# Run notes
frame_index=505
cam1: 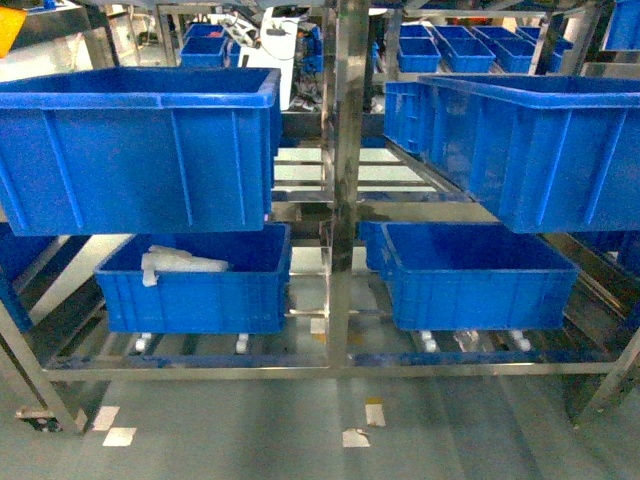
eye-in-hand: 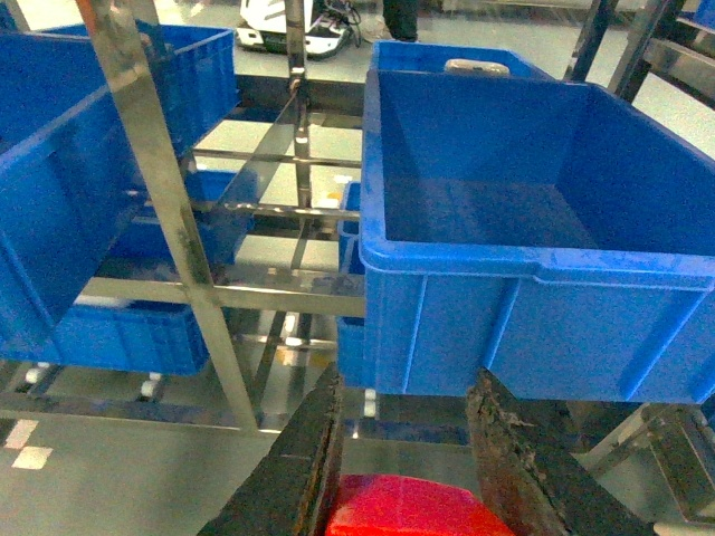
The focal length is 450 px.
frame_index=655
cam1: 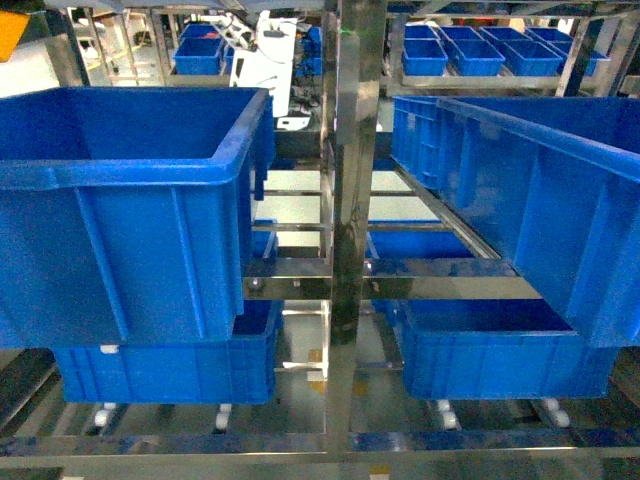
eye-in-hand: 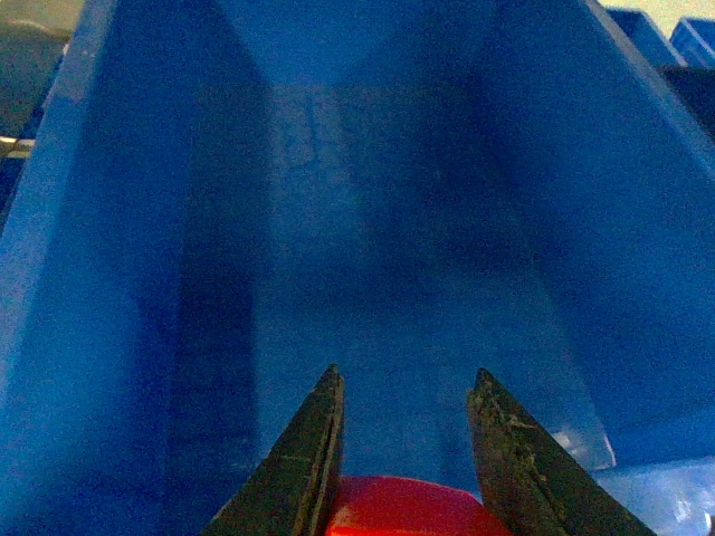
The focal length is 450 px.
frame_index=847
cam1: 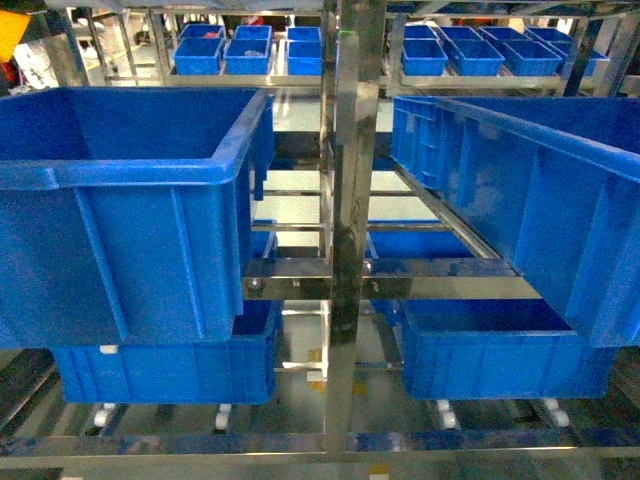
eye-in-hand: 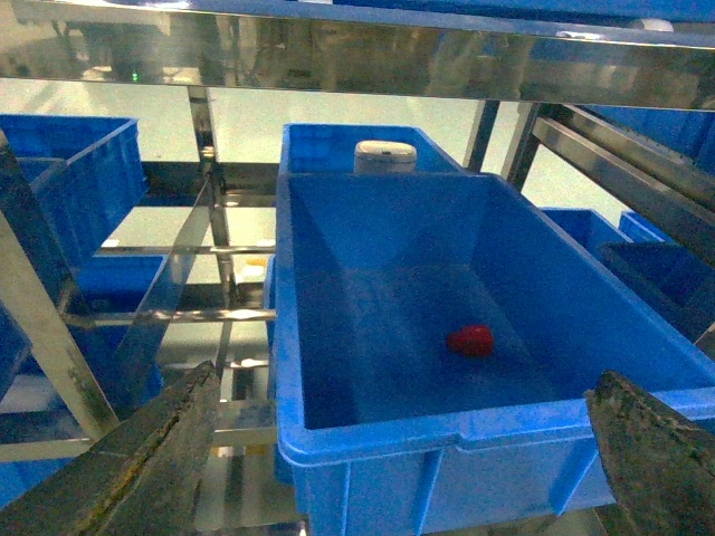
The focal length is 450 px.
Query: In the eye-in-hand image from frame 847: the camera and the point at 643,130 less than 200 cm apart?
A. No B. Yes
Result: B
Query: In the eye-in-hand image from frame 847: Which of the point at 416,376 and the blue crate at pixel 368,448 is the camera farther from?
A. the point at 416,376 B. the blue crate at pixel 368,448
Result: A
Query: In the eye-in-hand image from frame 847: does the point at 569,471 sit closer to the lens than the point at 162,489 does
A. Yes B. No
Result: B
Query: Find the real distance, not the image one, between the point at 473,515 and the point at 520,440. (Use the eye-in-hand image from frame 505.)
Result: 1.5 cm
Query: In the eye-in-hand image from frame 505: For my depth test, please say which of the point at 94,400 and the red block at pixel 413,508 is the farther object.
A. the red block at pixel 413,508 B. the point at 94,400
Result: B
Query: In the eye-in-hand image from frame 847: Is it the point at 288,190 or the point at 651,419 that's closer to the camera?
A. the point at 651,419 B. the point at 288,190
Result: A
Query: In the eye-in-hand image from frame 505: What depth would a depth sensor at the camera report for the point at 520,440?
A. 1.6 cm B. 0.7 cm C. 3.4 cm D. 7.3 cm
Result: D
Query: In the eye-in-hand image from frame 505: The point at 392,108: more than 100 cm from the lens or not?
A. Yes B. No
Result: B
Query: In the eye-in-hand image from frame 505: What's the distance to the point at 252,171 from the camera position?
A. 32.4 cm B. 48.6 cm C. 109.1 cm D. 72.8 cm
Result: D
